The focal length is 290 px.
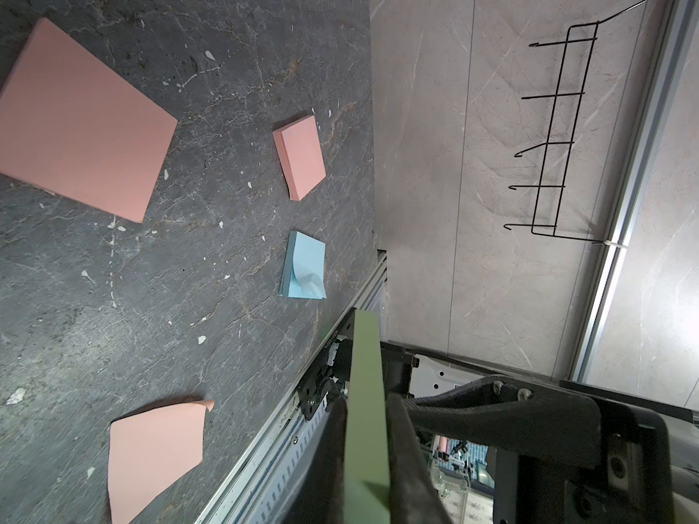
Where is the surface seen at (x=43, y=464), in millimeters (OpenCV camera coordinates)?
(-173, 107, 182)

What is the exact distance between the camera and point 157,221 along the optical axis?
0.728ft

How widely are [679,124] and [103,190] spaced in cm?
75.1

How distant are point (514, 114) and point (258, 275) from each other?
53.6cm

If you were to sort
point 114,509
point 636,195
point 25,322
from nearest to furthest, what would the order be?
point 25,322, point 114,509, point 636,195

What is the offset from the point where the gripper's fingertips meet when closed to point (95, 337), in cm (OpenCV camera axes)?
(-16.5, -0.3, 10.0)

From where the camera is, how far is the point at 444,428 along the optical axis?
106 mm

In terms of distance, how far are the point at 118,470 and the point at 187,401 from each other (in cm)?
5.6

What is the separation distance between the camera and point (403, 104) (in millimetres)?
605

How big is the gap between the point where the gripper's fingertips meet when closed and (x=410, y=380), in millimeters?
360

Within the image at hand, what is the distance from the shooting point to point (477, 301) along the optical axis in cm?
71.5

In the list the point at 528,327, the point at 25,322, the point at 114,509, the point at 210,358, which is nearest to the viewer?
the point at 25,322

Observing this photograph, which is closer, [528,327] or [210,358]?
[210,358]

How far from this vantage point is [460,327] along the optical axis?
0.76 meters

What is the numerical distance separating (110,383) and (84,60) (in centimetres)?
18.6

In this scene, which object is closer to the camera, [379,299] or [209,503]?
[209,503]

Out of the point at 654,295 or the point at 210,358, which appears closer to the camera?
the point at 210,358

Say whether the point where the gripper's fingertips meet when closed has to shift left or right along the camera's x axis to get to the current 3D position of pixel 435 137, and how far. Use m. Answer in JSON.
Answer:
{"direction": "right", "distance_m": 0.177}

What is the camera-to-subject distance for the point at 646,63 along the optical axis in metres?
0.43

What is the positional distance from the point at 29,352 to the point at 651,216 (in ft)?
2.64

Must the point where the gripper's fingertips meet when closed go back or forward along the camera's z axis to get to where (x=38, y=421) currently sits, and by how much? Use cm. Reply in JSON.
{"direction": "forward", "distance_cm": 8.1}

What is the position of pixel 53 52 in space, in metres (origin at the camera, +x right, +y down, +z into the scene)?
(-0.155, -0.103, 0.159)

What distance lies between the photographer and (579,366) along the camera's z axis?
0.65m

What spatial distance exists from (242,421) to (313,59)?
412 millimetres

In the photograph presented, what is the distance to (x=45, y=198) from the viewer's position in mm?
166

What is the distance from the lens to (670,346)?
0.57m

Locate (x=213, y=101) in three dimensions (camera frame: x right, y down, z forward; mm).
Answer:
(-113, -126, 249)
